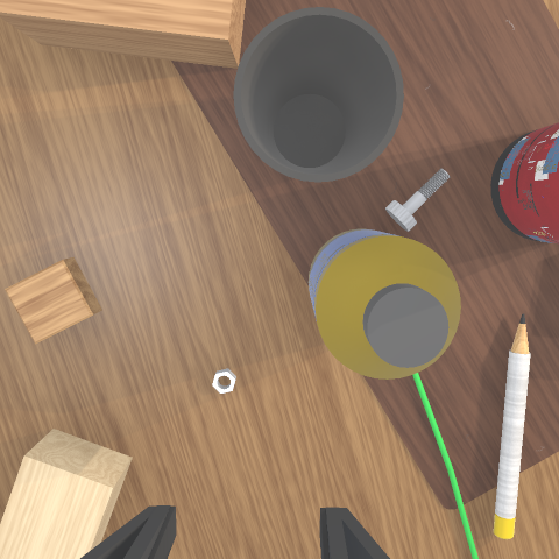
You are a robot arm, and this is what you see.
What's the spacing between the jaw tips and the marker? 29.0cm.
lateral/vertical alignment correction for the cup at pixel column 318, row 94 Right by 2.0cm; up by 12.5cm.
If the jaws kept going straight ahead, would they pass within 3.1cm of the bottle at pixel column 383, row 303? No.
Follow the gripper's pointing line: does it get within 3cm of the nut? No.
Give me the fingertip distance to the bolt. 26.1cm.
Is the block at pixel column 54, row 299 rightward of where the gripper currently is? No.
